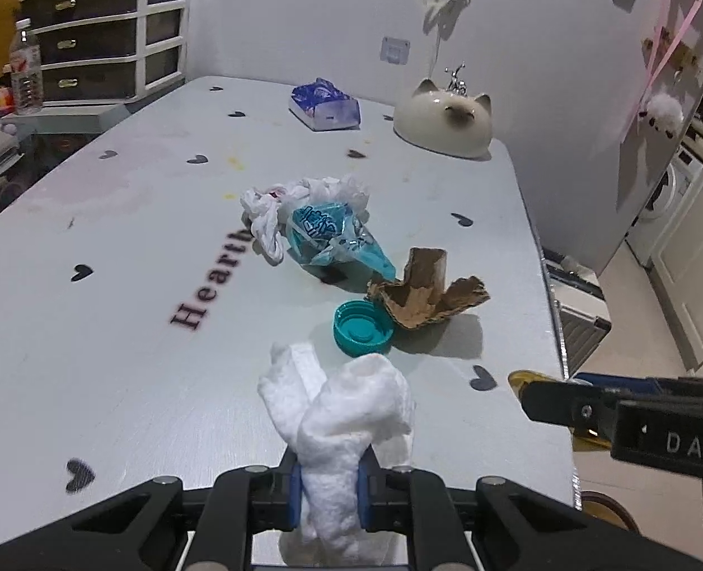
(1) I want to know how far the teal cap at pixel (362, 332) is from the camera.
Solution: Roughly 13.8 inches.
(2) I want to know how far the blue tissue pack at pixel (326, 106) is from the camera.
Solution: Roughly 25.5 inches.
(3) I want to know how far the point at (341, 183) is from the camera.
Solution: Roughly 17.5 inches.
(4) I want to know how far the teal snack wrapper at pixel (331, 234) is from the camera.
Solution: Roughly 14.9 inches.
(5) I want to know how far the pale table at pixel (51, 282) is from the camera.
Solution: Roughly 13.2 inches.
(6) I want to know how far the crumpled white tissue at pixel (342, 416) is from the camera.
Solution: Roughly 4.6 inches.
